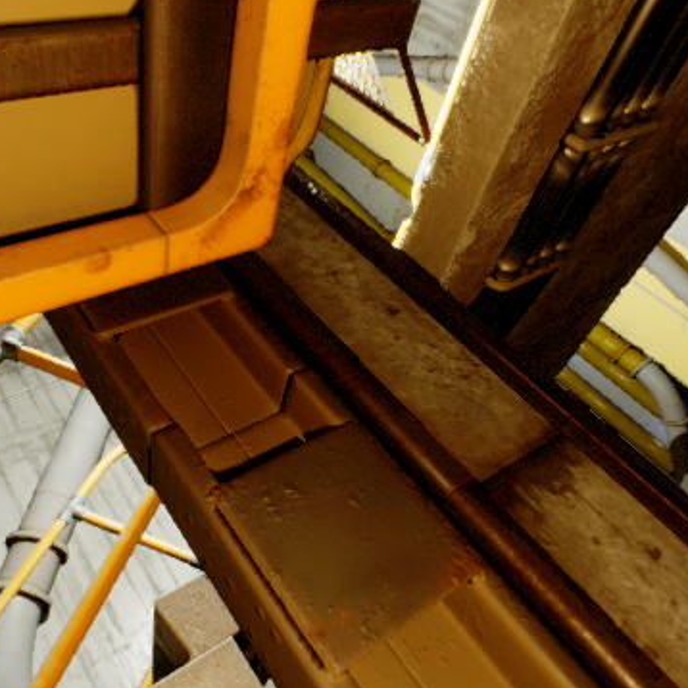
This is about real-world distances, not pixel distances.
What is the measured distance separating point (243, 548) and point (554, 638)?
0.69 meters

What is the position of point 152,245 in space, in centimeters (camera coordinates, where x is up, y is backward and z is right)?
(20, -122, -40)

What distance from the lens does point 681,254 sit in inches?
297

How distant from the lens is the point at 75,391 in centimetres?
841

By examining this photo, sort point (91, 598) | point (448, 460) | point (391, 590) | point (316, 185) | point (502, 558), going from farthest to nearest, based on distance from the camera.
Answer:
point (316, 185) > point (91, 598) > point (448, 460) > point (502, 558) > point (391, 590)

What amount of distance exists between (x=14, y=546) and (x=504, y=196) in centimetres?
558

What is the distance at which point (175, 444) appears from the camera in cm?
145

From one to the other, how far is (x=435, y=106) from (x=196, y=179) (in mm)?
8711

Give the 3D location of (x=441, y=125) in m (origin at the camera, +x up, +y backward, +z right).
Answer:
(1.45, -4.35, 0.61)

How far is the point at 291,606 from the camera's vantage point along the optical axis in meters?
1.23

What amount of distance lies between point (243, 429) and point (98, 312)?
53 centimetres

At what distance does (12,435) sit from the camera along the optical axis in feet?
25.1

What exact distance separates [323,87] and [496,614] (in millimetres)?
1402

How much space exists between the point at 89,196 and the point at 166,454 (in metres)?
0.67

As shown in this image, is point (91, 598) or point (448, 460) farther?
point (91, 598)

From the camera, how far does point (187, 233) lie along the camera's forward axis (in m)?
1.27

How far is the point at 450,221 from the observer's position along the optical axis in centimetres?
222

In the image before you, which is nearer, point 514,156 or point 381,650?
point 381,650

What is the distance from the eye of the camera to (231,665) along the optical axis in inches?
74.8

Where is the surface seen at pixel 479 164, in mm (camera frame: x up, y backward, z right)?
(563, -2067, 410)

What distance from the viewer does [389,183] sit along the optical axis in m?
9.90

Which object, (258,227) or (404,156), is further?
(404,156)

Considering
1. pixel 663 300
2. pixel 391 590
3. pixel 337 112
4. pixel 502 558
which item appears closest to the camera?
pixel 391 590
